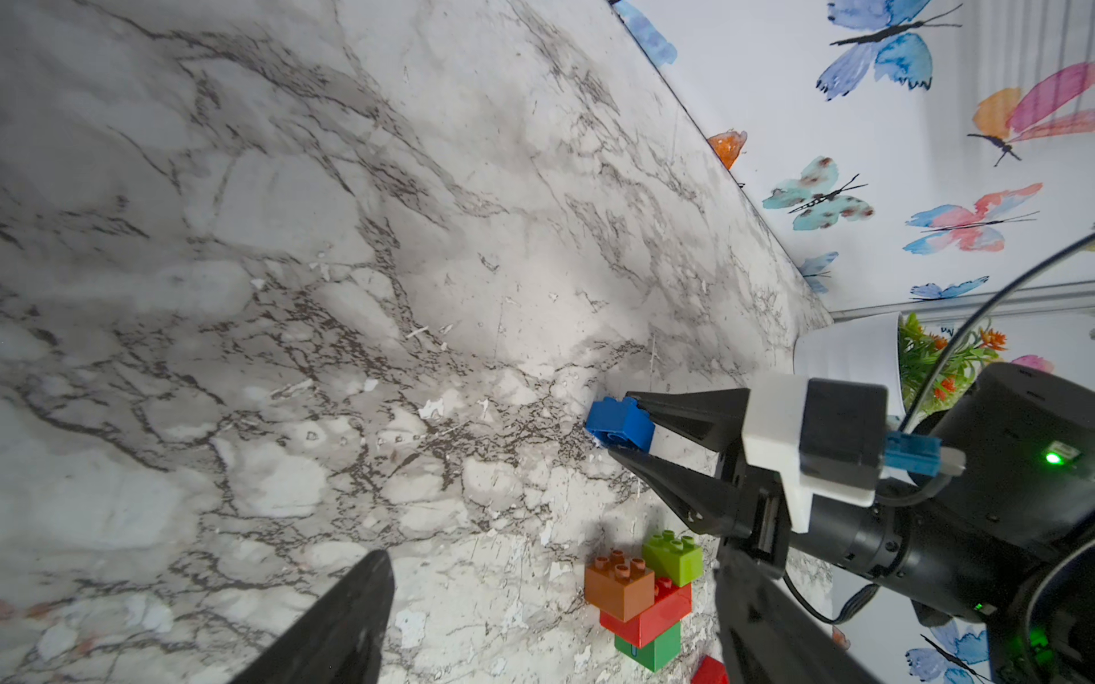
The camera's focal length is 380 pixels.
Question: I need the length of the orange brick at <617, 578>. (Unit: mm)
Answer: 44

